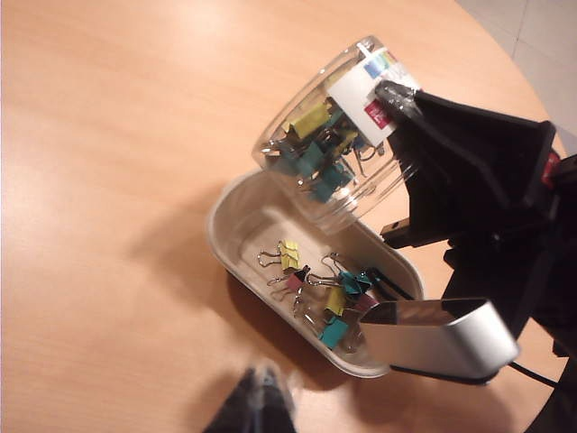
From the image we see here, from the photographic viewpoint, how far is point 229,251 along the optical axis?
13.89 inches

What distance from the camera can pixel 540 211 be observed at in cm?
17.5

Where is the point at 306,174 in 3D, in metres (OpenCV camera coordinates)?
(0.006, -0.023, 0.221)

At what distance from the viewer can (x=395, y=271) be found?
0.357 meters

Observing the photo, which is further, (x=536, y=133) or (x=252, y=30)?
(x=252, y=30)

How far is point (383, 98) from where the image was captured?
0.196 m

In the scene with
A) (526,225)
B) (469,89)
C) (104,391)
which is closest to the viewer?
(526,225)

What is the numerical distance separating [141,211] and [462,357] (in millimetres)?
290

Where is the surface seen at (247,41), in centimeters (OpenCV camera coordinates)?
(-5.8, -20.9, 48.9)

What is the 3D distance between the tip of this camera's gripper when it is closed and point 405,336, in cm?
9.1

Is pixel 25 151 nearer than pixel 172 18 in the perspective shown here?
Yes

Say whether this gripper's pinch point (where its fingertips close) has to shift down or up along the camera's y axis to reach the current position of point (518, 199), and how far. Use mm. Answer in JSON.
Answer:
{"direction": "up", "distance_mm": 46}

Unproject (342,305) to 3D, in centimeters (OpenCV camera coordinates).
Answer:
(4.0, 7.6, 35.4)

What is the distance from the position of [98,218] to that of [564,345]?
34.4 centimetres

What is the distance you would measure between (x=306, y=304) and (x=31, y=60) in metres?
0.350

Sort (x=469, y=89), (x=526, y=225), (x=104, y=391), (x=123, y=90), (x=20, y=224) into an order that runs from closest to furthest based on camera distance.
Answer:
(x=526, y=225) < (x=104, y=391) < (x=20, y=224) < (x=123, y=90) < (x=469, y=89)

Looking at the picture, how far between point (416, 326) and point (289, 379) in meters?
0.194

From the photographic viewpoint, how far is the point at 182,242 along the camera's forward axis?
0.355 m

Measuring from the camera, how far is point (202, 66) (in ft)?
1.485

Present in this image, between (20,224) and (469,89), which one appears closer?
(20,224)

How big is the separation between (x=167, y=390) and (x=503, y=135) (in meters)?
0.275

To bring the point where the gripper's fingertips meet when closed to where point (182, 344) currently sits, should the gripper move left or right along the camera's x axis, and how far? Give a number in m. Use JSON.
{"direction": "left", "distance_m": 0.079}

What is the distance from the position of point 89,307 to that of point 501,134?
30.0cm

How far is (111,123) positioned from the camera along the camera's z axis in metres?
0.389

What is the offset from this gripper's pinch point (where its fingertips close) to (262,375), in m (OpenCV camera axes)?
(-0.017, 0.087, 0.229)

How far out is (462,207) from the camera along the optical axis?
20.1 centimetres

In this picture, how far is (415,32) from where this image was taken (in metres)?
0.593
